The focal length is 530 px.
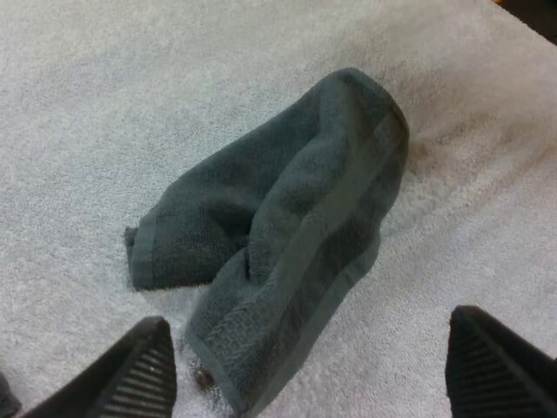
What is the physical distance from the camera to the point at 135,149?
440mm

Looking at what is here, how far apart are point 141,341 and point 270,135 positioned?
375 millimetres

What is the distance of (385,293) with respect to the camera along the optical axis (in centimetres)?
39.9

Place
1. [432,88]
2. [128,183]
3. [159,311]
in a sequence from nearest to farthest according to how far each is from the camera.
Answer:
1. [159,311]
2. [128,183]
3. [432,88]

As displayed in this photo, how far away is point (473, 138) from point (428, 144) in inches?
1.95

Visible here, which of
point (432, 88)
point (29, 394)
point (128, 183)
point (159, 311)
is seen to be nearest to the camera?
point (29, 394)

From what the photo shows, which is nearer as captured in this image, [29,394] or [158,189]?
[29,394]

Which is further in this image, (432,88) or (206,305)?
(432,88)

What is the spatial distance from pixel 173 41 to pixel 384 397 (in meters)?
0.384

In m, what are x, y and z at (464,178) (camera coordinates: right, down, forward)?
(0.158, -0.037, 0.483)

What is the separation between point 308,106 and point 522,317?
24.7cm

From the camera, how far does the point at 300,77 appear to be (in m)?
0.527

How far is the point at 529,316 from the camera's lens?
410 millimetres

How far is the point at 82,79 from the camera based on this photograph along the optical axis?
1.559 feet

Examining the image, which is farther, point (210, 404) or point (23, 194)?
point (23, 194)

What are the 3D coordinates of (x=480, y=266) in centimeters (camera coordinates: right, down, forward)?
(15.4, 3.9, 42.9)

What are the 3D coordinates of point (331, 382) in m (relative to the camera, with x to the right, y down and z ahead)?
(0.027, 0.109, 0.353)

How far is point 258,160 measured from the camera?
0.439 metres

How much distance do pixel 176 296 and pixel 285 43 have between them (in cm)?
30.8

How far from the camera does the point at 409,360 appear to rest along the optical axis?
372mm

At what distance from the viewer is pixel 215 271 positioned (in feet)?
1.257

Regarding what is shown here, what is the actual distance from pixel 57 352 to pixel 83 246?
7.8 centimetres

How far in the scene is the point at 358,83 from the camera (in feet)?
1.574
